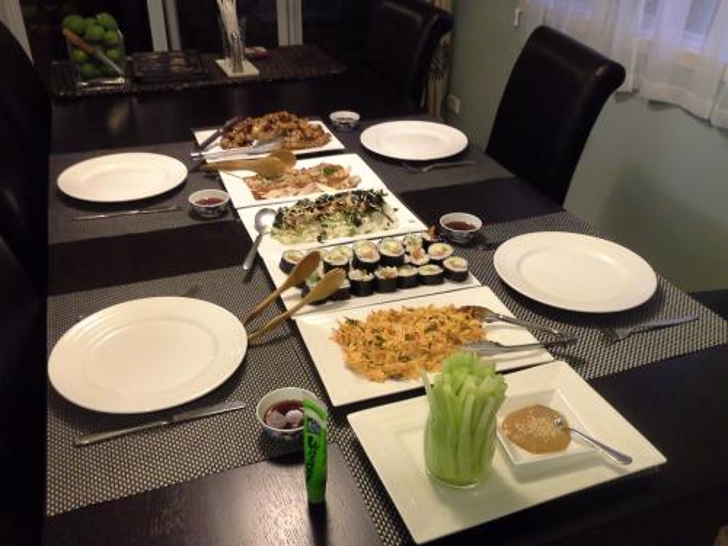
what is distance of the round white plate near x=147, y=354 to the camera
135.6 cm.
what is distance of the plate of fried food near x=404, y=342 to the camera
134.9 cm.
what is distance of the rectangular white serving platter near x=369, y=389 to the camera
128.7 cm.
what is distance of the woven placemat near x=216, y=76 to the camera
255.3 cm.
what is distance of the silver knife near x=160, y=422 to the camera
125.0 cm.
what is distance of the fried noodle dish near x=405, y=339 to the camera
135.7 cm.
